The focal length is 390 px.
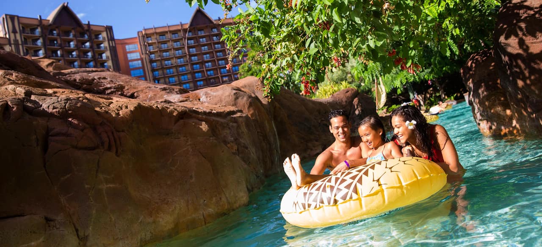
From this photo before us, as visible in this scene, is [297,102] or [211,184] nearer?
[211,184]

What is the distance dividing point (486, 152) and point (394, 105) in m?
20.3

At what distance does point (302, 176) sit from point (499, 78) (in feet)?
17.2

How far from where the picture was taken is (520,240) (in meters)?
2.78

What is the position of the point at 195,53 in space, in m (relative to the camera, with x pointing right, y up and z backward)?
(-13.34, 12.29, -69.25)

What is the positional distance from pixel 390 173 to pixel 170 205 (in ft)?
9.55

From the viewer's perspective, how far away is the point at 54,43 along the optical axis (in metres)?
55.4

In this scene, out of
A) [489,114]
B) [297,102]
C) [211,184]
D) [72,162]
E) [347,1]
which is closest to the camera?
[347,1]

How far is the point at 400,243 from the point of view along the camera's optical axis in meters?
3.19

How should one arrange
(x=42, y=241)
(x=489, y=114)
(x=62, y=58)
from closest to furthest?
(x=42, y=241), (x=489, y=114), (x=62, y=58)

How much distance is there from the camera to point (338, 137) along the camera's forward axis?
544cm

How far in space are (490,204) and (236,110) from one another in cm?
556

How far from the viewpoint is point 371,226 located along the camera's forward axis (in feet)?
12.7

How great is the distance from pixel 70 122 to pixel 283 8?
287 cm

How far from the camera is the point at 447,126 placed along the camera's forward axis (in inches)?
515

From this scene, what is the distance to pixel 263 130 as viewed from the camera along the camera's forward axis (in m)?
9.38

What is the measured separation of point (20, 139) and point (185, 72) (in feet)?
218

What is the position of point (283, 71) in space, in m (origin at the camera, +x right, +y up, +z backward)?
(0.19, 0.78, -5.91)

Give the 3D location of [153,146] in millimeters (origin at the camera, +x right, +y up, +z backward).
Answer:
(-1706, -329, -5699)

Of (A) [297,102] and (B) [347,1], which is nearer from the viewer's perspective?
(B) [347,1]

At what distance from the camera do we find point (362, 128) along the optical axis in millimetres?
4961

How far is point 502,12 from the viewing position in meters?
6.44
